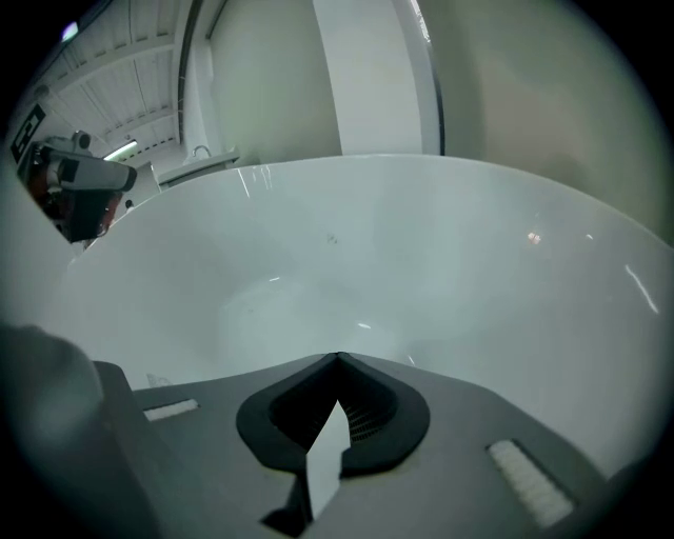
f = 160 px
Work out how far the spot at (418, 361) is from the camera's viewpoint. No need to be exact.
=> Depth: 31 cm.
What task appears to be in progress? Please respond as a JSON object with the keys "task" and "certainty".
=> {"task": "positioning a gripper at a large white tub or basin, possibly to clean or inspect it", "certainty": "low"}
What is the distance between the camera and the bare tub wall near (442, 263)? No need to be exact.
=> The bare tub wall near (442, 263) sits about 26 cm away.
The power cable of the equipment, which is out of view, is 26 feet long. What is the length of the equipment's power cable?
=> 26 feet
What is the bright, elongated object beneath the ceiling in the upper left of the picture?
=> A ceiling light
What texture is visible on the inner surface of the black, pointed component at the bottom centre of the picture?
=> The inner surface is covered with fine, closely spaced ridges.
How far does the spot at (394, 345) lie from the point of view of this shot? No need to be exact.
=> I'd say 36 cm.
